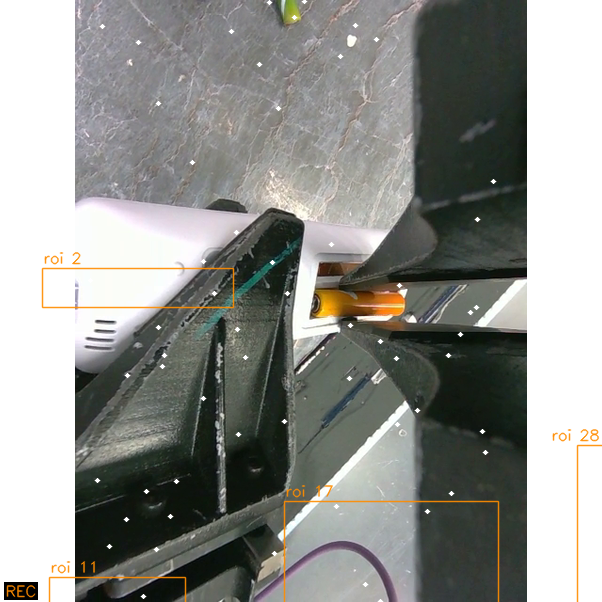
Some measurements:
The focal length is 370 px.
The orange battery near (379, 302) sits 15 centimeters from the camera.
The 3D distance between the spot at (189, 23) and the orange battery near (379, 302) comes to 18 centimeters.
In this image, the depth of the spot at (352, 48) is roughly 24 centimeters.
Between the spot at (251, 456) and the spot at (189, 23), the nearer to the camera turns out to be the spot at (251, 456).
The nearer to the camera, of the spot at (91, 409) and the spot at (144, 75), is the spot at (91, 409).
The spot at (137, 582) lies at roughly 8 centimeters from the camera.
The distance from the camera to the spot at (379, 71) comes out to 25 centimeters.
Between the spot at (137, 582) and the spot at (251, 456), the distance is 4 centimeters.
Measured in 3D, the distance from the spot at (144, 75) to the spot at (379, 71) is 15 centimeters.
